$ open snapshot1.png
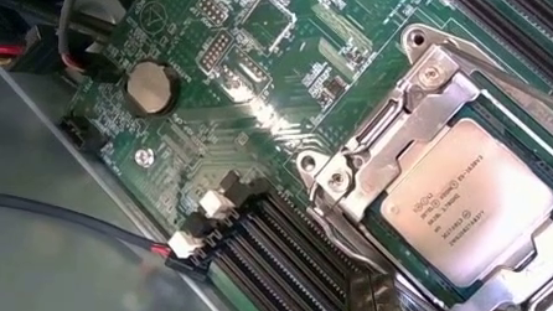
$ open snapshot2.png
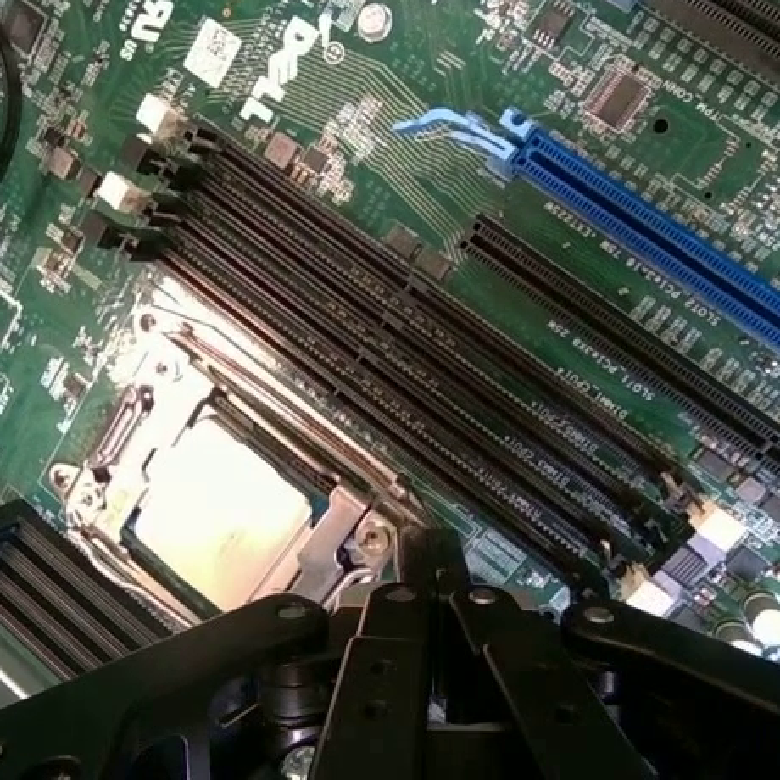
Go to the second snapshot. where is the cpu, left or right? left
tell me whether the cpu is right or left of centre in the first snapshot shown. right
